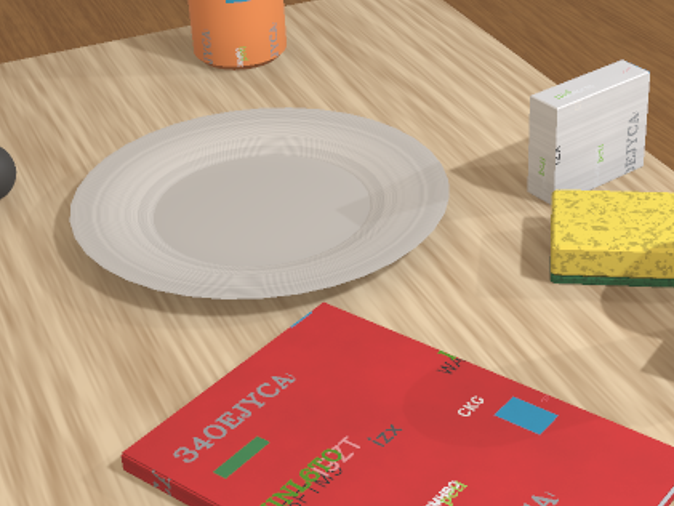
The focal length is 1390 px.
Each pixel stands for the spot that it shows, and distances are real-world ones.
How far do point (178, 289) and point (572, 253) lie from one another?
24.5 centimetres

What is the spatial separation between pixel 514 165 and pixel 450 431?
315mm

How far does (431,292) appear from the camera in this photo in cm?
87.3

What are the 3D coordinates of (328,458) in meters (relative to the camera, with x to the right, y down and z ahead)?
(-0.004, 0.107, 0.728)

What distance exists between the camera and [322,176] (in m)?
1.00

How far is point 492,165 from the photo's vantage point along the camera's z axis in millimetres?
1006

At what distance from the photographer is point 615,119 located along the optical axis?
3.124ft

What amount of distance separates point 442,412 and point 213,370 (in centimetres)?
14.4

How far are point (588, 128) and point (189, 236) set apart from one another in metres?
0.28

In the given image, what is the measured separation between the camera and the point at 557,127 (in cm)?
92.0

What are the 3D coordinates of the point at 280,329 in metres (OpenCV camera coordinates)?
(-0.034, 0.046, 0.847)

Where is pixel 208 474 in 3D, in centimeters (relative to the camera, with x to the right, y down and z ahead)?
(-6.6, 11.4, 72.2)

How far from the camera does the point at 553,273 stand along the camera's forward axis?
2.851 feet

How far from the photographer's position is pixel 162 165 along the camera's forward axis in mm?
1010

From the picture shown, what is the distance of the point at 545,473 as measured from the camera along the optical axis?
70.9cm

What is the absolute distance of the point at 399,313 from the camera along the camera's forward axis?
855 mm
